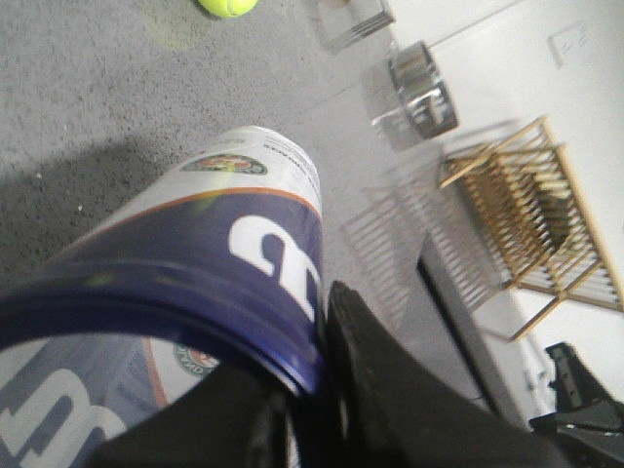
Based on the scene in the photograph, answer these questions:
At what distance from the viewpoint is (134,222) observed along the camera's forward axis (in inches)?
4.18

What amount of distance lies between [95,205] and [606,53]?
1.364m

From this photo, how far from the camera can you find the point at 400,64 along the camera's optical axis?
114.0 centimetres

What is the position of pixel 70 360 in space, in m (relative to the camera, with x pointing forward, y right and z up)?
(0.134, -0.067, -0.041)

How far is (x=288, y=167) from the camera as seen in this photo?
0.180 metres

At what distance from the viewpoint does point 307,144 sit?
563 mm

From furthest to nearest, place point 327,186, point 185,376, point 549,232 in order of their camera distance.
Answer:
point 549,232
point 327,186
point 185,376

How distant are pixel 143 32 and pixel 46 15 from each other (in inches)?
3.38

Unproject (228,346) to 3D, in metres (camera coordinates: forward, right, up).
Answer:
(0.080, -0.014, -0.022)

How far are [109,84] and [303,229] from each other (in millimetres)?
241

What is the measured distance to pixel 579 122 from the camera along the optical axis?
51.31 inches

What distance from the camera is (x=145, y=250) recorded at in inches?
3.63

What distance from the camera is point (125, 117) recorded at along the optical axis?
319 millimetres

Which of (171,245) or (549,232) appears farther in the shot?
(549,232)

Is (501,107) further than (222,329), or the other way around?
(501,107)

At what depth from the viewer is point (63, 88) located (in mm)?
283

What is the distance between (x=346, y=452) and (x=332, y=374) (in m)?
0.014

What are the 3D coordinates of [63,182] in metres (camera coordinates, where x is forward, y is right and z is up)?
(0.261, -0.135, 0.016)

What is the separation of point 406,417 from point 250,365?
0.093 ft

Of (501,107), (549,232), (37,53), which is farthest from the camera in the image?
(501,107)

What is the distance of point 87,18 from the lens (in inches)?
12.56

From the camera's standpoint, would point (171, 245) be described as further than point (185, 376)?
No

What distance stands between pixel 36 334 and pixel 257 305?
0.037 meters
